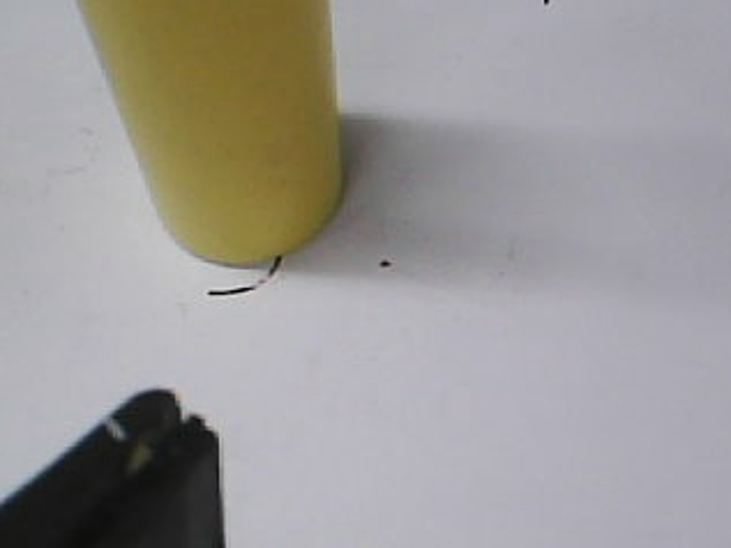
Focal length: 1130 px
How far apart are the surface at <24, 176> and the surface at <88, 514> in real space, point to point?
around 32.0 cm
Guess how far the surface at <88, 514> is from the lens.
around 9.2 cm
Could you figure out which of the surface at <245, 102> and the surface at <716, 42> is farther away?
the surface at <716, 42>
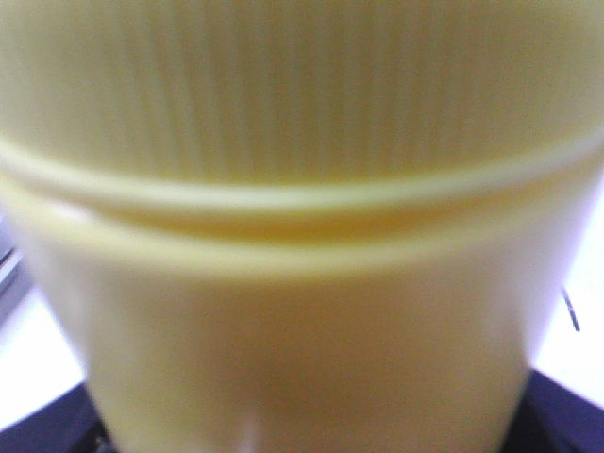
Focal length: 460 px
How far apart are the surface at <63, 219> and the surface at <145, 205> in real space, point to point?
around 4.2 cm
Guess how far the surface at <145, 205> is from the lens.
around 12.8 cm
Could you figure out which of the surface at <398, 291> and the surface at <109, 415> is farther away?
the surface at <398, 291>
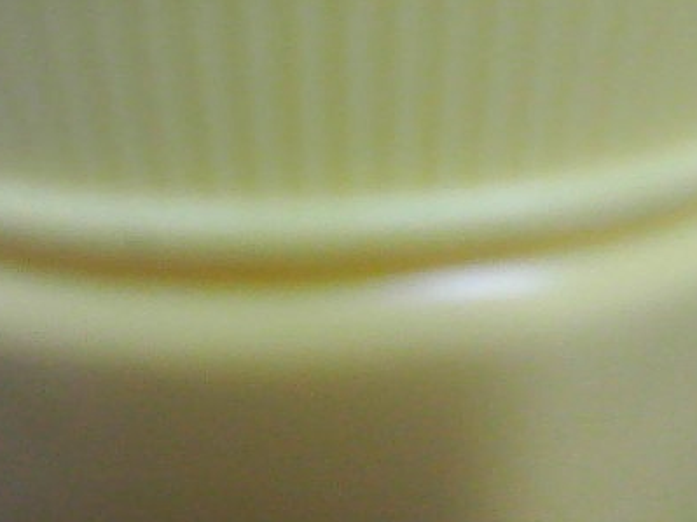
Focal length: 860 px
How far apart are the surface at <524, 171> and the surface at <220, 32> in real space, point to point?
around 4.0 cm
Guess how far the surface at <280, 34> is from the lens.
around 7.2 cm
Could you figure out which of the surface at <524, 171> and the surface at <220, 32> is farther away?
the surface at <524, 171>
